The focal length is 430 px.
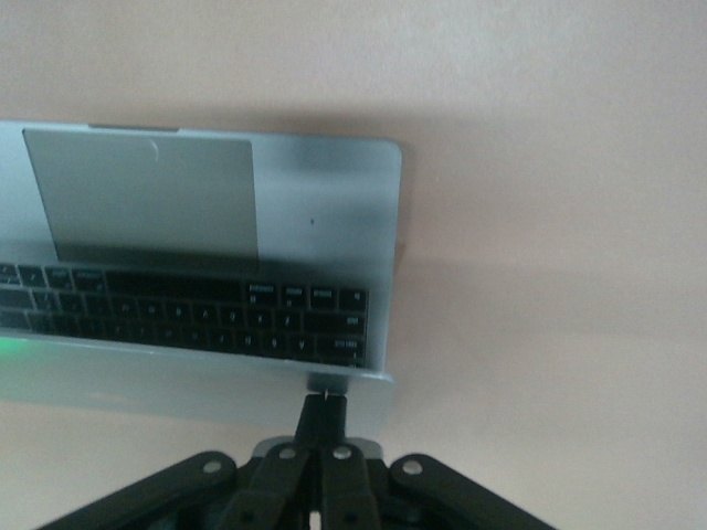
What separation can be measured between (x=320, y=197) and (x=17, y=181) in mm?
187

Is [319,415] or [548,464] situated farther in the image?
[548,464]

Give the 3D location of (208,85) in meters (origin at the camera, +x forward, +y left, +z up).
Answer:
(0.233, 0.081, 0.100)

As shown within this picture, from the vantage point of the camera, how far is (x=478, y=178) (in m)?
0.243

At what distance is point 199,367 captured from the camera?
0.209m

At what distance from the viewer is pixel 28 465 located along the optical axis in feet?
1.215

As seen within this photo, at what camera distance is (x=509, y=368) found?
0.961ft

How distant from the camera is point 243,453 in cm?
34.0

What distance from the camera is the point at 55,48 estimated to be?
0.231 m

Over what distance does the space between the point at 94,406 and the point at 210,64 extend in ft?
0.816

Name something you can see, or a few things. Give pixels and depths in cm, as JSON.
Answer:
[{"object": "keyboard", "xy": [189, 310], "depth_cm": 28.6}]

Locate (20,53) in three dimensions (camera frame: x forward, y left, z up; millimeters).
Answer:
(234, 185, 118)

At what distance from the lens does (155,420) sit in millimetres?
334

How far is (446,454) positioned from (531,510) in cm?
9.4

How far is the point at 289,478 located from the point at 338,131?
184 mm

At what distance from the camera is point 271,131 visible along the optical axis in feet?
0.791

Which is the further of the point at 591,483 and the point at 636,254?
the point at 591,483

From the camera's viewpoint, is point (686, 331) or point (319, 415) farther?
point (686, 331)
